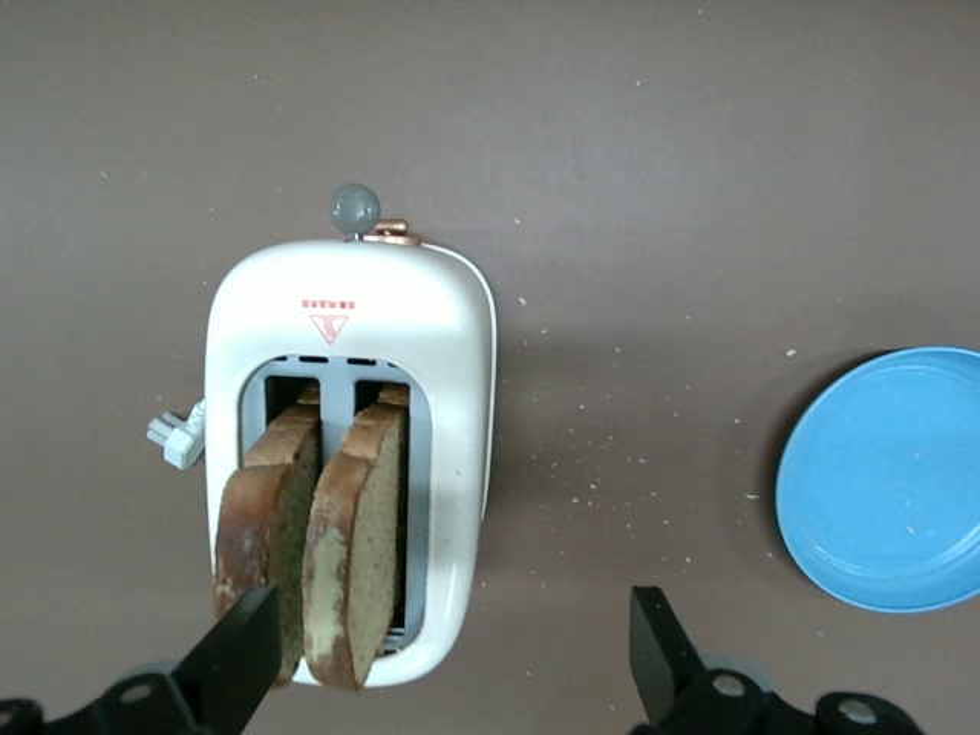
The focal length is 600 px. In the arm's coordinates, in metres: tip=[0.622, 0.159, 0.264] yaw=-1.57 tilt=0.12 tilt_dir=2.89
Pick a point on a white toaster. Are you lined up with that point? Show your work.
White toaster: pixel (457, 475)
Going straight down, the gripper lands at: (481, 454)
Error right in the image: about -0.011 m
Error up in the image: about -0.007 m
Image right, in the arm's axes = (cos(yaw), sin(yaw)) = (cos(-1.57), sin(-1.57)) = (0.001, -1.000)
Image up, in the arm's axes = (-sin(yaw), cos(yaw)) = (1.000, 0.001)
Move = error right * image right + error up * image up = -0.011 * (0.001, -1.000) + (-0.007) * (1.000, 0.001) = (-0.007, 0.011) m
Goal = tip + move = (0.622, 0.159) + (-0.007, 0.011) = (0.615, 0.170) m
Distance to move = sqrt((-0.007)^2 + 0.011^2) = 0.013 m
Lined up (within 0.02 m)? 0.013 < 0.02, so yes
